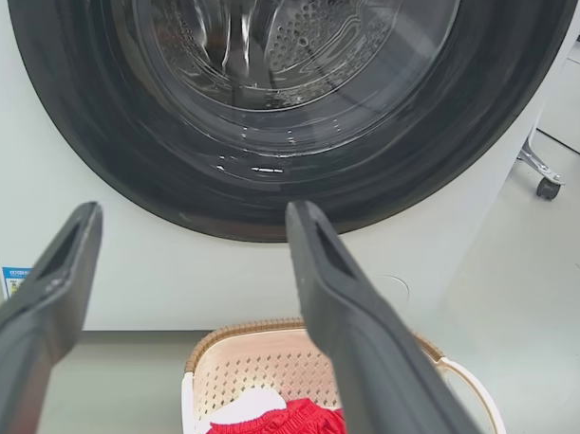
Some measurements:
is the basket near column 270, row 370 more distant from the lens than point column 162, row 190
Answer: Yes.
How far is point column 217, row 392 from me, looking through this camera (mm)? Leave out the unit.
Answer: 540
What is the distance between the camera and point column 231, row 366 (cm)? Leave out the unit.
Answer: 52.9
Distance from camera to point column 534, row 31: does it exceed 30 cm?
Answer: Yes.
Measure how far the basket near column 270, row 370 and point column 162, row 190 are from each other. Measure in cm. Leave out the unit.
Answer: 25.6
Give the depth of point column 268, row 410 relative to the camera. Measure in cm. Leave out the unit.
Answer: 55.0
